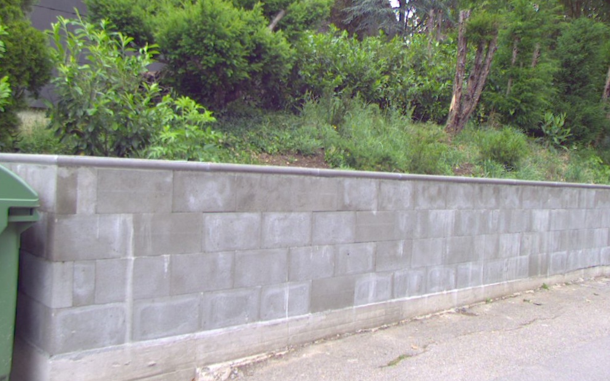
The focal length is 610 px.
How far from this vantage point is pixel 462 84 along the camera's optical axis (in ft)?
34.8

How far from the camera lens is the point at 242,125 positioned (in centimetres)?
685

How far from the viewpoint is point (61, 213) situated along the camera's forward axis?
324 centimetres

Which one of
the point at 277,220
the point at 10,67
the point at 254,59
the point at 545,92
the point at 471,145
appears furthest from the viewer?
the point at 545,92

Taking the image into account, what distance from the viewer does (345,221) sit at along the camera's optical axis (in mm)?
4848

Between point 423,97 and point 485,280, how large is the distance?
19.8 ft

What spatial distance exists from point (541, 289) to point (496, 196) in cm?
133

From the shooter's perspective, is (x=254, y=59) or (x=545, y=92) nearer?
(x=254, y=59)

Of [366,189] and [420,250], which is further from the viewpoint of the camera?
[420,250]

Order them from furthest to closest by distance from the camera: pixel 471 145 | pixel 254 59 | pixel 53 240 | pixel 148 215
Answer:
pixel 471 145 → pixel 254 59 → pixel 148 215 → pixel 53 240

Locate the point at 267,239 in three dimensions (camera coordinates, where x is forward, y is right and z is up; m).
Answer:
(4.27, -0.26, -0.33)

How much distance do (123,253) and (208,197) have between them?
688 mm

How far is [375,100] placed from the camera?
32.2ft

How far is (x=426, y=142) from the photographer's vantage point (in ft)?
29.9

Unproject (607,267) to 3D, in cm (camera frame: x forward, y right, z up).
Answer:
(852, 410, -100)

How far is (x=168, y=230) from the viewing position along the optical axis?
12.1 feet

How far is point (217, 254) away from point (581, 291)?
4870mm

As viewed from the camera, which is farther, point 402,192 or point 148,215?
point 402,192

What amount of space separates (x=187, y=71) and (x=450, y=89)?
21.1 ft

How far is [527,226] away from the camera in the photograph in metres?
6.90

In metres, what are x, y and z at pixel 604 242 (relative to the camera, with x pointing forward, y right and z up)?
(8.40, 4.00, -0.67)

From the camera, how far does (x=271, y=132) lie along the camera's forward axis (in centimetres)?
712

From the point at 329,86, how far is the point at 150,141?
4.35 metres
